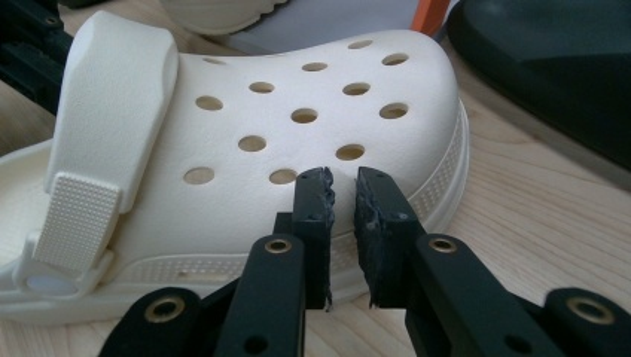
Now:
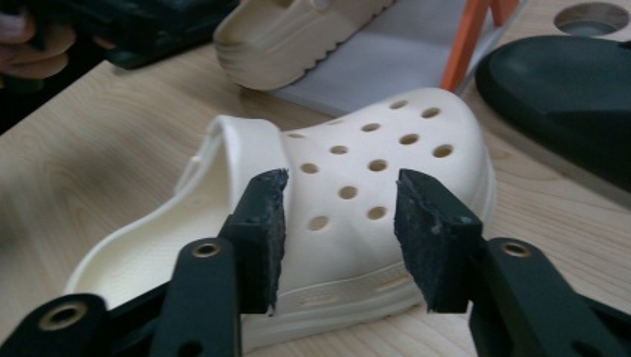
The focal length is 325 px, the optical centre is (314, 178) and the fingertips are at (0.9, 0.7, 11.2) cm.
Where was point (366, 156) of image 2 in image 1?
[293, 102]
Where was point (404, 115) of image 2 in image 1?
[361, 57]
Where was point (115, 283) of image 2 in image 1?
out of view
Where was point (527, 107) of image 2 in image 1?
[501, 55]
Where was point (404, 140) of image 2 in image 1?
[350, 89]
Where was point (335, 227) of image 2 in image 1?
[221, 185]
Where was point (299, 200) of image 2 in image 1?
[180, 140]
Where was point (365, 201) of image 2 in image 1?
[271, 159]
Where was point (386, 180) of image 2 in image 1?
[307, 137]
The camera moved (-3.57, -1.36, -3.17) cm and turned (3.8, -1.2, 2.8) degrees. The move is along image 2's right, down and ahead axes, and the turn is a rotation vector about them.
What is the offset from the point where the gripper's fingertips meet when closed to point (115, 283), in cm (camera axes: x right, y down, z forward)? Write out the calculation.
In image 1: out of view, so can't triangulate
Estimated depth: about 18.1 cm
Right of the camera = (x - centre x) * depth / focal length = (115 - 314) * 18.1 / 325 = -11.1 cm
Down from the camera = (y - centre y) * depth / focal length = (283 - 178) * 18.1 / 325 = 5.8 cm
Offset = (right, down, depth) - fingertips = (-11.1, 5.8, 18.1) - (0.9, 0.7, 11.2) = (-12.0, 5.1, 6.9) cm
Would closing now pinch that exact spot? no
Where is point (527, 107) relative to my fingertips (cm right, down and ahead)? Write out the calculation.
In image 1: (501, 55)
Lens distortion: small
Corrected for the turn = (501, 55) rotated by (-3.8, 1.2, -2.8) degrees = (500, 69)
Shift in y = 69 - 107 = -38 px
Pixels from centre = 69 - 178 = -109 px
Depth = (focal length * move down - pixels from centre * move ahead) / shift = (325 * (-1.36) - (-109) * (-3.17)) / (-38) = (-442 - 345.53) / (-38) = -787.53 / (-38) = 20.7 cm
Right of the camera = (x - centre x) * depth / focal length = (527 - 314) * 20.7 / 325 = 13.6 cm
Down from the camera = (y - centre y) * depth / focal length = (107 - 178) * 20.7 / 325 = -4.5 cm
Offset = (right, down, depth) - fingertips = (13.6, -4.5, 20.7) - (0.9, 0.7, 11.2) = (12.7, -5.2, 9.5) cm
Would closing now pinch that exact spot? no
